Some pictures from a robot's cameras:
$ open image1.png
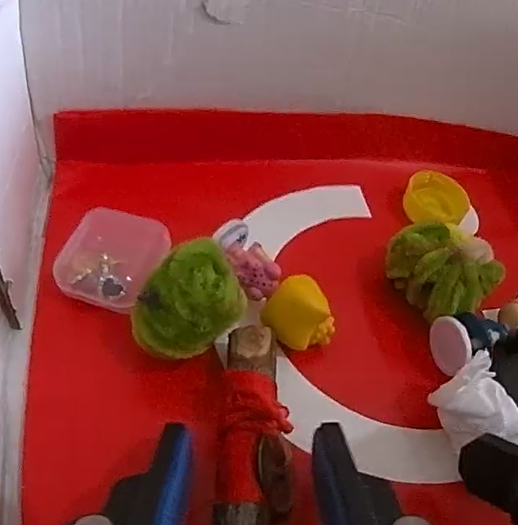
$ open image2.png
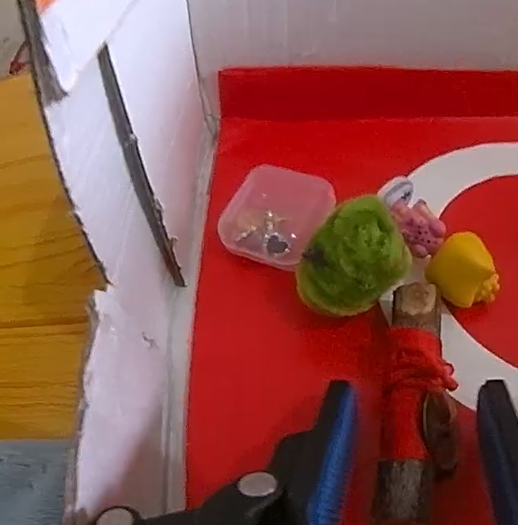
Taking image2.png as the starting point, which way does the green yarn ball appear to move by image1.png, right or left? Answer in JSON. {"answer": "left"}
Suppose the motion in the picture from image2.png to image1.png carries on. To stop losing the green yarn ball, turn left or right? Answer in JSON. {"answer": "left"}
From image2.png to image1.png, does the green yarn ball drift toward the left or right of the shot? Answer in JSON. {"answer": "left"}
